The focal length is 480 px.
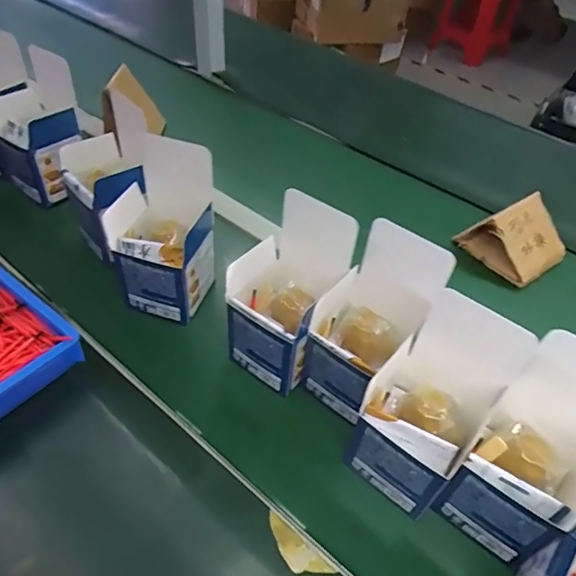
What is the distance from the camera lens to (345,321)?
1.595 feet

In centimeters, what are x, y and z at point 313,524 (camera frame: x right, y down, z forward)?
(2.7, 25.7, 52.4)

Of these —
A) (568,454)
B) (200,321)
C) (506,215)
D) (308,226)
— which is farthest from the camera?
(506,215)

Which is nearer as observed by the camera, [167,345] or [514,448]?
[514,448]

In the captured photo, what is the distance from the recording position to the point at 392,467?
398 millimetres

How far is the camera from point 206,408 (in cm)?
55.2

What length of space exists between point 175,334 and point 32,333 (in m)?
0.153

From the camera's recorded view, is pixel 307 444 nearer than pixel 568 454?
No

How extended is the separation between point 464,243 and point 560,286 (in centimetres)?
14.3

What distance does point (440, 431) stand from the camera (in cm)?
38.8

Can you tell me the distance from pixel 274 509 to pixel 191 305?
9.25 inches

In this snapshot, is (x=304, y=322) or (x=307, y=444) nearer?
(x=304, y=322)

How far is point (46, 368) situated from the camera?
17.64 inches

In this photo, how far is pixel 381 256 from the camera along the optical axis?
44.5cm

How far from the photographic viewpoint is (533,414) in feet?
1.288

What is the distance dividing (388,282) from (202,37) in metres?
0.829

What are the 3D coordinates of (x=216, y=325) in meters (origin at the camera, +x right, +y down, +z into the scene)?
(-0.079, 0.041, 0.534)

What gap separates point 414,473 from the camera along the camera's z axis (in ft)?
1.268

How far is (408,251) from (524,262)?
0.972 feet

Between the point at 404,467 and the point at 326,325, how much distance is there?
142mm

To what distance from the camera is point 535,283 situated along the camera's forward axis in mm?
661

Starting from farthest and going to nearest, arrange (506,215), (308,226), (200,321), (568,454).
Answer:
(506,215) > (200,321) > (308,226) > (568,454)

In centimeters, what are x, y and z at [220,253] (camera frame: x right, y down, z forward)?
(-8.6, -4.4, 60.8)
